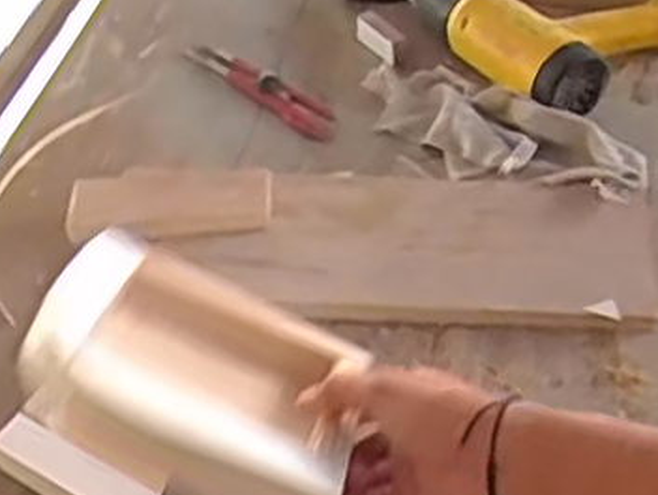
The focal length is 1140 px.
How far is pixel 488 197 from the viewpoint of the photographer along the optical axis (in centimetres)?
89.0

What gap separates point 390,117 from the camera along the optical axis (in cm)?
99.0

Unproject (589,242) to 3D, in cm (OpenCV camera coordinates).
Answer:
(19.7, -0.3, 85.0)

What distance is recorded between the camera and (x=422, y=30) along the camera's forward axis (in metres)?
1.033

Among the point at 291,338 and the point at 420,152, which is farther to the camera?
the point at 420,152

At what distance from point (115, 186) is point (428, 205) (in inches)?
9.70

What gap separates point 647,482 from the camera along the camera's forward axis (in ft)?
1.694

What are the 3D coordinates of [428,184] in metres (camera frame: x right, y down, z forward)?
(0.080, -0.051, 0.915)

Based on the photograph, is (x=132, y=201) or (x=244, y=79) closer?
(x=132, y=201)

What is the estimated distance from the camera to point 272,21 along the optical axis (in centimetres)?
108.1

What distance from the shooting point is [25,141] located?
1018mm

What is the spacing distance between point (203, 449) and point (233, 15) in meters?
0.641

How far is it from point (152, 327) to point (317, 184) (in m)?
0.276

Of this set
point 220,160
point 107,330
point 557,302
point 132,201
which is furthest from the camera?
point 220,160

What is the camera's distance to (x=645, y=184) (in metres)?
0.883

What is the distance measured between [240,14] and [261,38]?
6.1 centimetres

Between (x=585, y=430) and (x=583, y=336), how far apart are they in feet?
0.903

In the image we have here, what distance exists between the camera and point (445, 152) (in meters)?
0.951

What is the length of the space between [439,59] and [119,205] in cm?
32.9

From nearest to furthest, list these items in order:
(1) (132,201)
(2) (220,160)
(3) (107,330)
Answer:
(3) (107,330)
(1) (132,201)
(2) (220,160)

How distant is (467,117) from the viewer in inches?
37.50

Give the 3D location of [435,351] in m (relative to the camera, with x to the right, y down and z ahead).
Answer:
(0.076, 0.074, 0.814)
